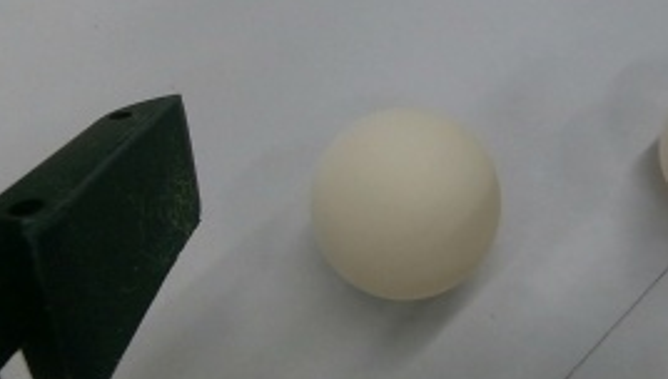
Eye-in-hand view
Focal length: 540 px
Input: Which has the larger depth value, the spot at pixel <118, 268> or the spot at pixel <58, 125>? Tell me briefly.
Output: The spot at pixel <58, 125>, I'd say.
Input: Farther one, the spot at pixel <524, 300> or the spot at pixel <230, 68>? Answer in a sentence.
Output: I think the spot at pixel <230, 68>.
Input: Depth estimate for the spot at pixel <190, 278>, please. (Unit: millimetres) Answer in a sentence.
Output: That's 129 mm.
